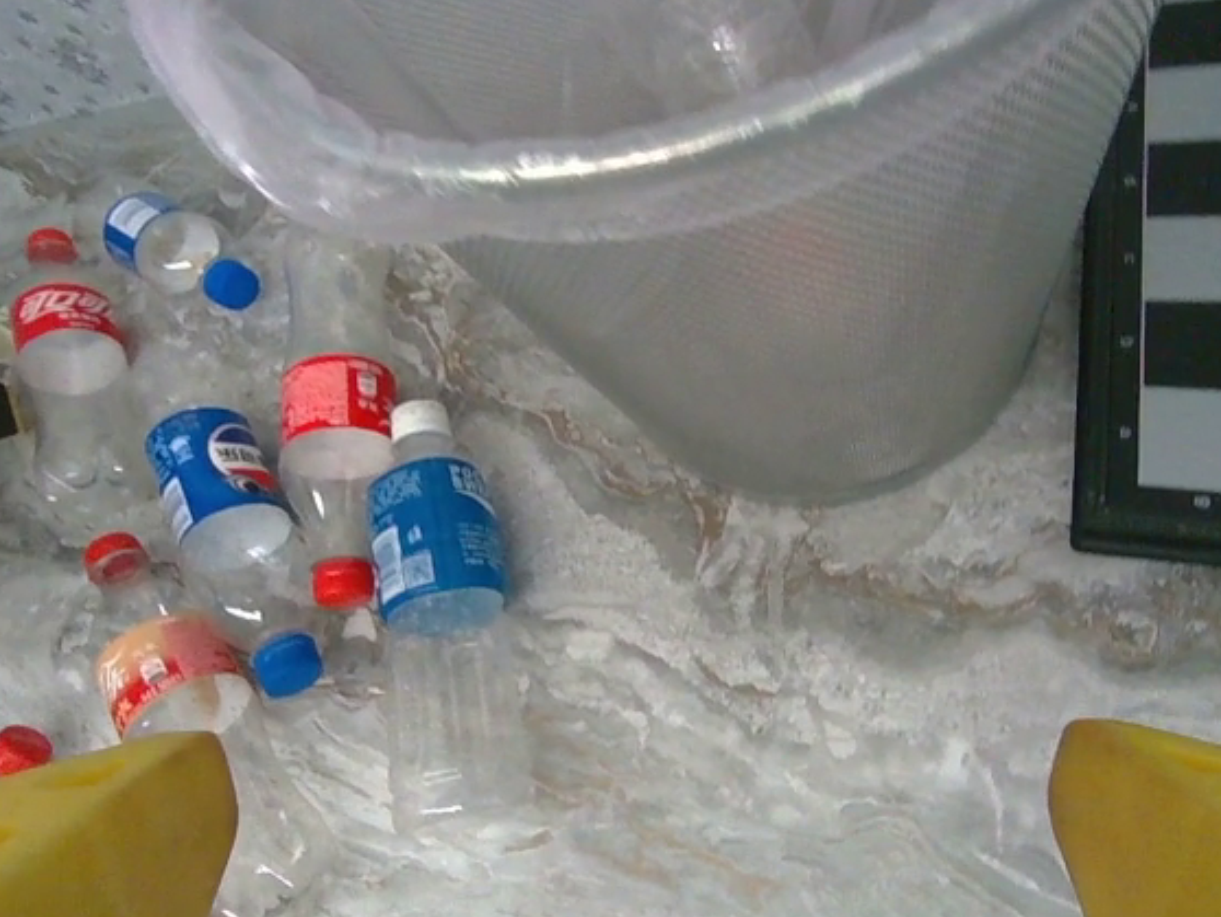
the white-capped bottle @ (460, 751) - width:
5.6 cm.
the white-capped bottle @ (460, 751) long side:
20.2 cm.
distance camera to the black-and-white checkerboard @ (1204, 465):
31.9 cm.
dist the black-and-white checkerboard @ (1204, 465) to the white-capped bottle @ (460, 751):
34.0 cm.
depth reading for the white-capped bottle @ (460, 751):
40.6 cm.
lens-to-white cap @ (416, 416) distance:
44.3 cm.
